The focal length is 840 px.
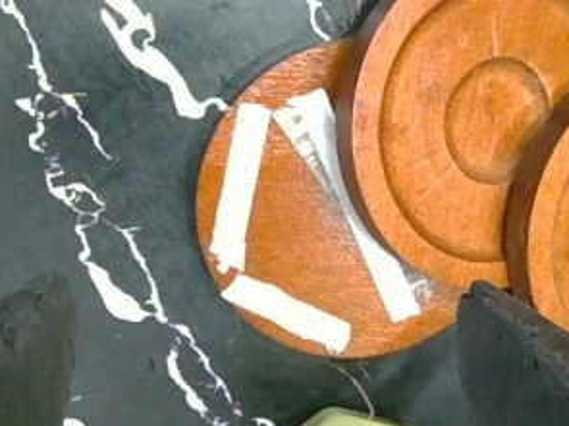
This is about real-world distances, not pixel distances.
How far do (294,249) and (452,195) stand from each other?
0.054 m

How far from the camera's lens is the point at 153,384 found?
0.295 m

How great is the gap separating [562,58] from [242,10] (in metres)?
0.105

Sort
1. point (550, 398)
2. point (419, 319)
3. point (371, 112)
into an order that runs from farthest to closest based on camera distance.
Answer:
point (419, 319), point (371, 112), point (550, 398)

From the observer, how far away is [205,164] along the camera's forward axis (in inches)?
10.50

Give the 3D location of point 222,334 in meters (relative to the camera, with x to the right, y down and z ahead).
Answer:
(-0.022, 0.042, 0.294)

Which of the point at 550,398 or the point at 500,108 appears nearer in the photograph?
the point at 550,398

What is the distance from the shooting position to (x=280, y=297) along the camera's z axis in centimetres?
28.1

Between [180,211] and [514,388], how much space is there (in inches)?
7.12

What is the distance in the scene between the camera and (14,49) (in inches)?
10.22

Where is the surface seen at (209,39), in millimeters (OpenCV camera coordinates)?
(-24, -56, 267)

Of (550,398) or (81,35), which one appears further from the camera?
(81,35)

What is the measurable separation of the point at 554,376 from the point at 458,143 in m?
0.176

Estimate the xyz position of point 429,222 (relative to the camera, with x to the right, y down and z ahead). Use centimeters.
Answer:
(4.5, 0.3, 26.4)

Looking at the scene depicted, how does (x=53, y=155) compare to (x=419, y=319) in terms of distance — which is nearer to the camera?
(x=53, y=155)

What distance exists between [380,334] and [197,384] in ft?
0.221

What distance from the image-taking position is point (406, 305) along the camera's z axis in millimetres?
289

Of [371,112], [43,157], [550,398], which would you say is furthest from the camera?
[43,157]

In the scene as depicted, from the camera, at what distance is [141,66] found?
26.6cm

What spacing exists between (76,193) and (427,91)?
11.8cm

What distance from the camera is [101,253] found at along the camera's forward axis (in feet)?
0.920

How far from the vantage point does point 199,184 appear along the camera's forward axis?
268mm

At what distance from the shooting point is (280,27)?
10.62 inches
